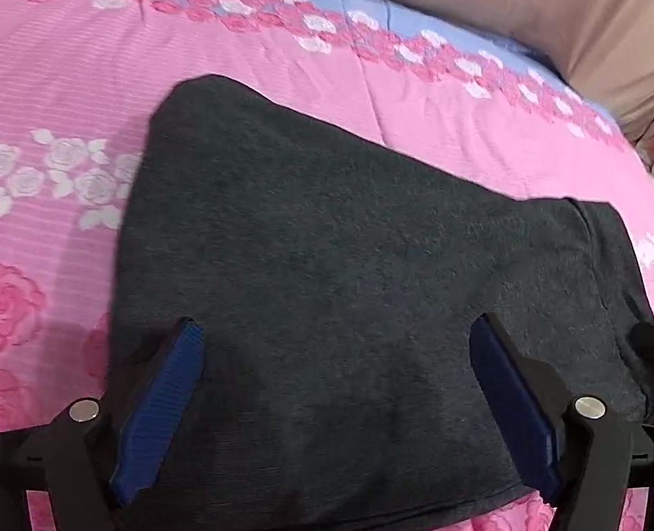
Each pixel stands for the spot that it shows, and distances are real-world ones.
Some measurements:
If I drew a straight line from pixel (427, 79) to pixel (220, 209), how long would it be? 314 millimetres
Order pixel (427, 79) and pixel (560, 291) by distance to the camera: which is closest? pixel (560, 291)
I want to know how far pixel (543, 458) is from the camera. 68 millimetres
